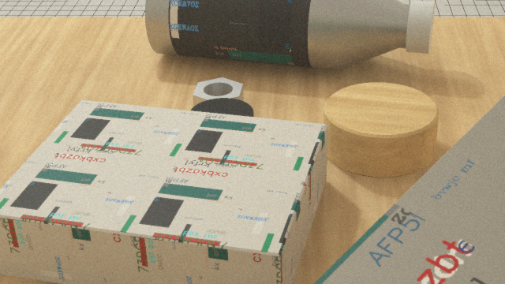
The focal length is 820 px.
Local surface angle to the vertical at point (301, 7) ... 35 deg
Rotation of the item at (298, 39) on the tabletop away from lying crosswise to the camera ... 15 deg
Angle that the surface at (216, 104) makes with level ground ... 0 deg
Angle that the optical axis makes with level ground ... 31 deg
